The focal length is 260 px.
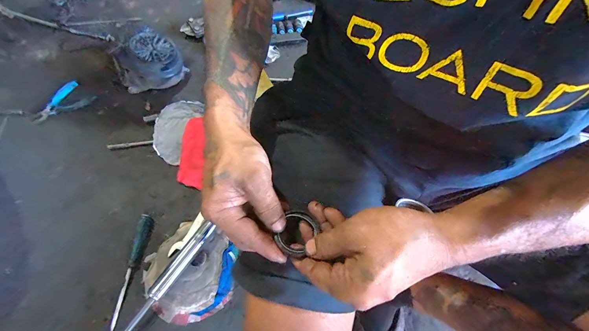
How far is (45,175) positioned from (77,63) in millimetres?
462

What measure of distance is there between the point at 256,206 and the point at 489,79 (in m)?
0.208

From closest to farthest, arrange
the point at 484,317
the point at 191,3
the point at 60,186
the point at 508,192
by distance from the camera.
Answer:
the point at 508,192, the point at 484,317, the point at 60,186, the point at 191,3

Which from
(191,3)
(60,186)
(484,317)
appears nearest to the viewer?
(484,317)

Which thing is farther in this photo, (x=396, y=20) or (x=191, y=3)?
(x=191, y=3)

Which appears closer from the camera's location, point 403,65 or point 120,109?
point 403,65

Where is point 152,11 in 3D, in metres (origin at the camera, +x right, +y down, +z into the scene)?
(-0.474, -0.515, 0.866)

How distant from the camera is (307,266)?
9.30 inches

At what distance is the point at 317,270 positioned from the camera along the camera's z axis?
0.226 metres

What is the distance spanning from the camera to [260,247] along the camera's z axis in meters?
0.240

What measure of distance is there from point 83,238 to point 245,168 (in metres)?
0.538

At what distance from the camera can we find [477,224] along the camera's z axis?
0.598 ft

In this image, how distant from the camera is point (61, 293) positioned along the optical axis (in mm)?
502

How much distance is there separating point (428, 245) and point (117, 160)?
0.671 m

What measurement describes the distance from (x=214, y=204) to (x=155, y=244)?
0.420m

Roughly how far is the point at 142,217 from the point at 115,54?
42.7 cm

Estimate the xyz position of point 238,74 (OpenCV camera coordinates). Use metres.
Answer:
(-0.059, -0.097, 0.274)

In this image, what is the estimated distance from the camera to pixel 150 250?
21.32 inches

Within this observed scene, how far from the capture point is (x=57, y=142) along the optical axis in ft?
1.963

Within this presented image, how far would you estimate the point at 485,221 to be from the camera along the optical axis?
0.182m

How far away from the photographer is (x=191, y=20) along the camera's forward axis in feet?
2.659

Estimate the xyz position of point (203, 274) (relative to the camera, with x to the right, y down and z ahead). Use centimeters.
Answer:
(-18.5, 22.0, 52.6)
